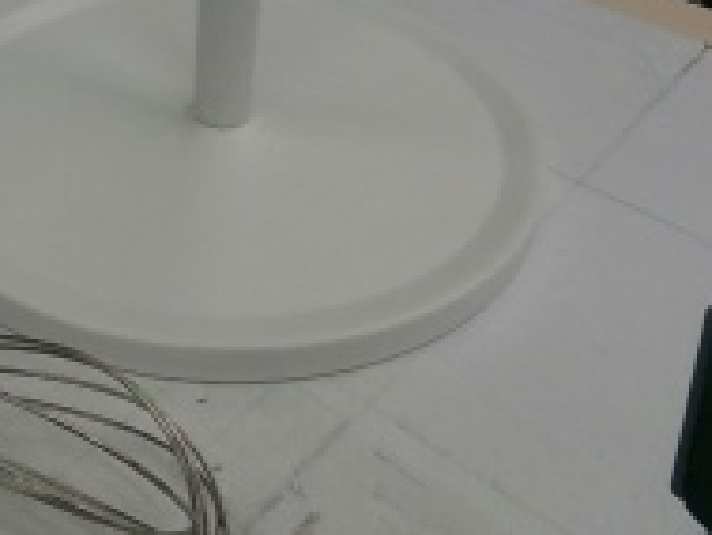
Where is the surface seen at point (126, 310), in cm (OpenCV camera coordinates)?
(-5.6, 1.1, 19.5)

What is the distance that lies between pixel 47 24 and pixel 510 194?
0.179 meters

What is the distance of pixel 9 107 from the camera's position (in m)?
0.254

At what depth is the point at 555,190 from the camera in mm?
279

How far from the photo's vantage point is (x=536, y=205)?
253 mm

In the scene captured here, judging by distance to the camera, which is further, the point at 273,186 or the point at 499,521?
the point at 273,186

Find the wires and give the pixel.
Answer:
(65, 499)

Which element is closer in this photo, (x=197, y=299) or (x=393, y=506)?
(x=393, y=506)

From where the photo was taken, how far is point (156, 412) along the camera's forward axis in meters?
0.187

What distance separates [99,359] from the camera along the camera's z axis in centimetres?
19.4

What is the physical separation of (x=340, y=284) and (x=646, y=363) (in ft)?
0.265

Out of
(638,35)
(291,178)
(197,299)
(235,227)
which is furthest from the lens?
(638,35)

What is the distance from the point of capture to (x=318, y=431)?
7.55 inches

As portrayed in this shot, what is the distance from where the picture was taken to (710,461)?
0.310ft

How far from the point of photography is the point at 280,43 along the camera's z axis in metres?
0.306

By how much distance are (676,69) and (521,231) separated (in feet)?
0.486

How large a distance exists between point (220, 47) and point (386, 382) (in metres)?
0.114

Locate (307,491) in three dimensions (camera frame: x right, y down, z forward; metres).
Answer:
(-0.011, 0.049, 0.179)
